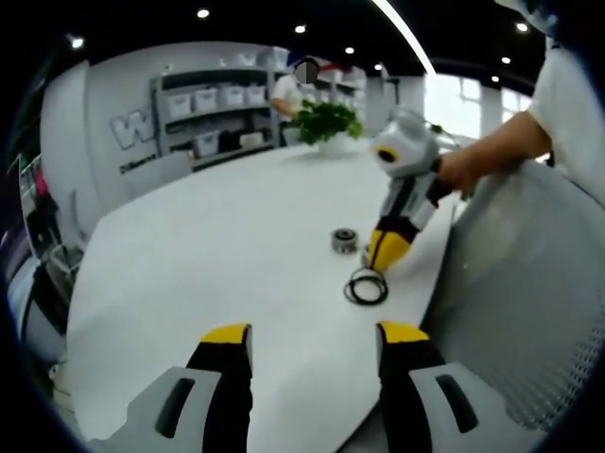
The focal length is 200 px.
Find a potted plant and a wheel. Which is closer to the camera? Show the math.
Potted plant: at (326, 121), depth ≈ 81.6 cm
Wheel: at (343, 240), depth ≈ 28.4 cm
Compare the depths: 28.4 < 81.6
Closer: wheel
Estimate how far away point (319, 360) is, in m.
0.154
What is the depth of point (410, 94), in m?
3.627
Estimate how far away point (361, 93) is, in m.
3.729
